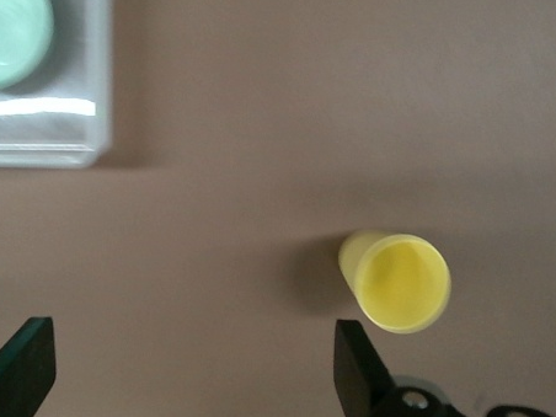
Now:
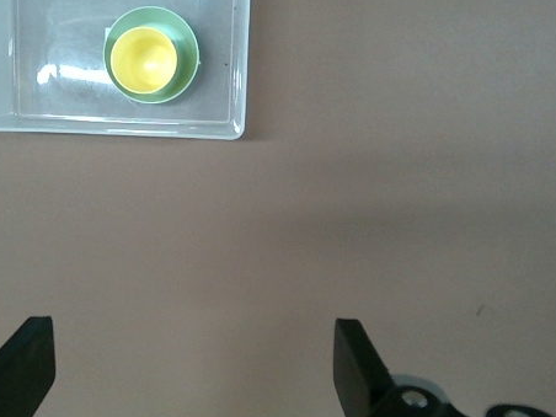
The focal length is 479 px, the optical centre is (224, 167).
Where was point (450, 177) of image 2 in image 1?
[427, 214]
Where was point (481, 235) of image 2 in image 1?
[475, 295]
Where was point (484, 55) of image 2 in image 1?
[463, 40]
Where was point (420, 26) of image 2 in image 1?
[371, 0]
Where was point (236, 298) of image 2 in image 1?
[125, 401]
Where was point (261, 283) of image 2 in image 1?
[161, 378]
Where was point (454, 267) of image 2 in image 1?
[440, 343]
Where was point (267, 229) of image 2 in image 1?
[166, 298]
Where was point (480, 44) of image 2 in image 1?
[457, 24]
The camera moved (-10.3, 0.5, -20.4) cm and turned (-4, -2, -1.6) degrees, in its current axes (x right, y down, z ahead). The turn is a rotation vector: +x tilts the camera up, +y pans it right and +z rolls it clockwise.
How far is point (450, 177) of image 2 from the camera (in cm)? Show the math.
In image 1: (427, 214)
Lens distortion: small
Corrected for the turn = (427, 214) rotated by (4, 2, 1.6) degrees = (445, 187)
Shift in y = 187 − 177 = 10 px
Pixels from centre = 187 − 167 = 20 px
Depth = (focal length × move down − pixels from centre × move ahead) ÷ shift = (479 × 0.5 − 20 × (-20.4)) ÷ 10 = (239.5 − (-408)) ÷ 10 = 647.5 ÷ 10 = 64.8 cm
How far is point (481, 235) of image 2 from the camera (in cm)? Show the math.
In image 1: (475, 295)
Lens distortion: small
Corrected for the turn = (475, 295) rotated by (4, 2, 1.6) degrees = (489, 269)
Shift in y = 269 − 235 = 34 px
Pixels from centre = 269 − 167 = 102 px
Depth = (focal length × move down − pixels from centre × move ahead) ÷ shift = (479 × 0.5 − 102 × (-20.4)) ÷ 34 = (239.5 − (-2080.8)) ÷ 34 = 2320.3 ÷ 34 = 68.2 cm
